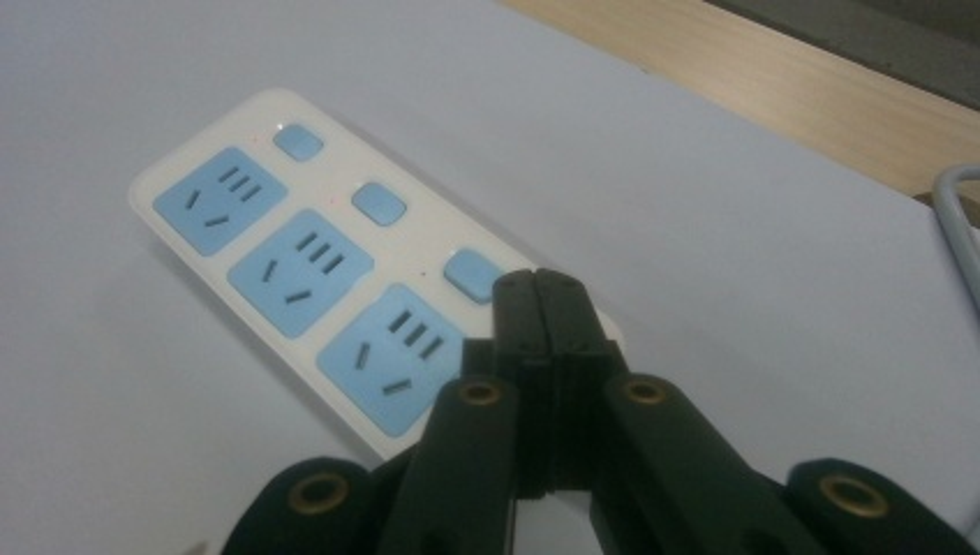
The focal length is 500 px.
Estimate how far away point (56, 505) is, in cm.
15.0
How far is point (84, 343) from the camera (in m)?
0.173
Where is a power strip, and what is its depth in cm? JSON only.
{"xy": [347, 262], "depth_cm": 15.5}
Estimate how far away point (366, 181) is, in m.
0.169
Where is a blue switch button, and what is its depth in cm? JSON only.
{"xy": [470, 271], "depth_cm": 15.2}
